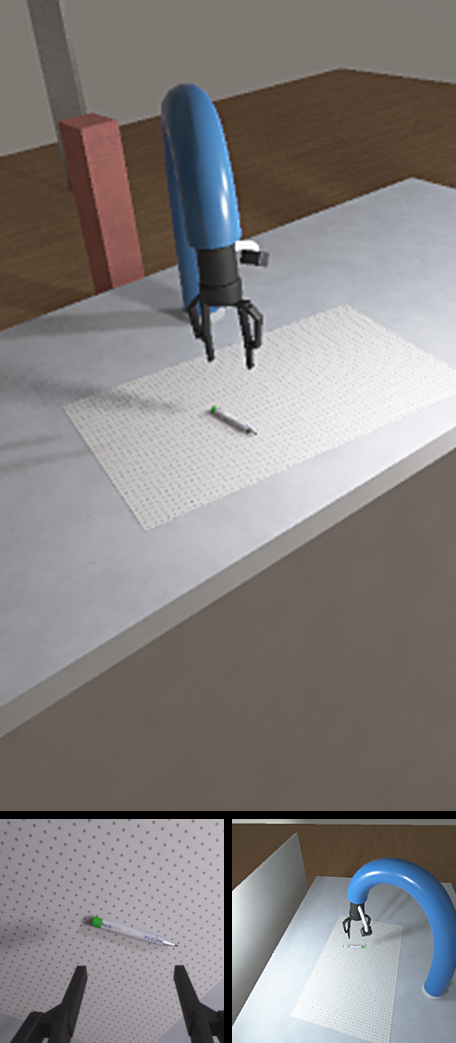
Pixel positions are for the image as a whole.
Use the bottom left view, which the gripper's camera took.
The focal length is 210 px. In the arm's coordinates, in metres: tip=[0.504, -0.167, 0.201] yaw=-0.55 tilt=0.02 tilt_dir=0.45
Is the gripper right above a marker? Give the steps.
Marker: pixel (130, 932)
Where the gripper would land: (129, 915)
Offset right in the image ≈ 0.002 m
Offset up in the image ≈ -0.018 m
Image right, in the arm's axes = (cos(yaw), sin(yaw)) = (cos(-0.55), sin(-0.55)) = (0.853, -0.523)
Image up, in the arm's axes = (-sin(yaw), cos(yaw)) = (0.523, 0.853)
Move = offset right × image right + offset up × image up = 0.002 × (0.853, -0.523) + (-0.018) × (0.523, 0.853) = (-0.008, -0.016) m
Target = tip + move = (0.504, -0.167) + (-0.008, -0.016) = (0.496, -0.183) m
Length of the move = √((-0.008)² + (-0.016)²) = 0.018 m
Lined up (within 0.02 m)? 0.018 < 0.02, so yes
